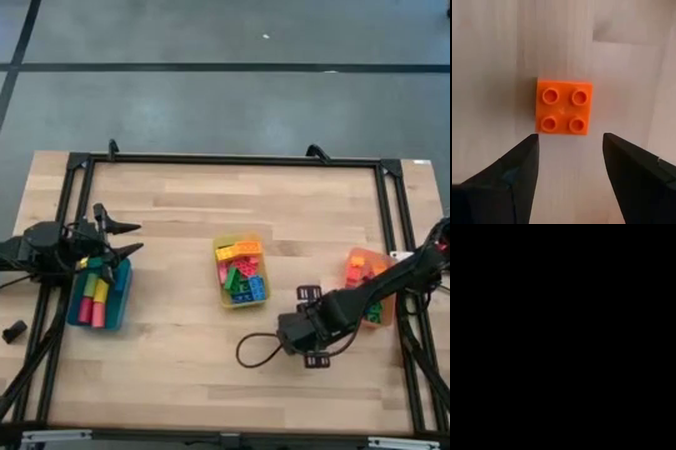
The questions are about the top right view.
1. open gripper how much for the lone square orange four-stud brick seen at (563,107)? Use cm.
about 3.1 cm
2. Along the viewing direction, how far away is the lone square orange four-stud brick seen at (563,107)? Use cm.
about 11.4 cm
